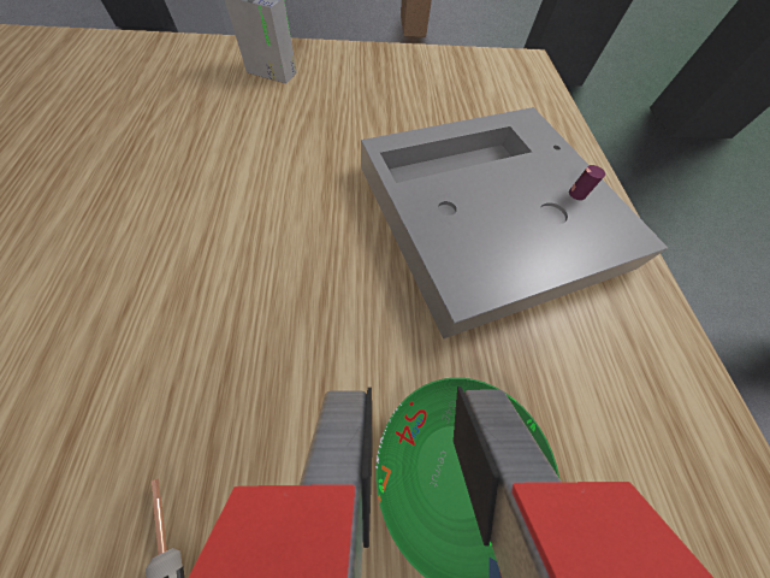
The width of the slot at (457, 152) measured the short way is 4.1 centimetres.
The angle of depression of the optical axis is 62 deg.
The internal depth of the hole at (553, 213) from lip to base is 0.3 centimetres.
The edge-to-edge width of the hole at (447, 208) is 1.6 centimetres.
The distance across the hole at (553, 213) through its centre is 2.4 centimetres.
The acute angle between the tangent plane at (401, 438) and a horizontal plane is 42 deg.
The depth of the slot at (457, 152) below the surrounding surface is 2.1 centimetres.
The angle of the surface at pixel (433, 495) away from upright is 88 deg.
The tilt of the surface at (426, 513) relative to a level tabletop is 39 deg.
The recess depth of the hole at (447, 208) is 0.4 centimetres.
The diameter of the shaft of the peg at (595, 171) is 1.5 centimetres.
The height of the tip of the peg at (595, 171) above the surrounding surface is 2.5 centimetres.
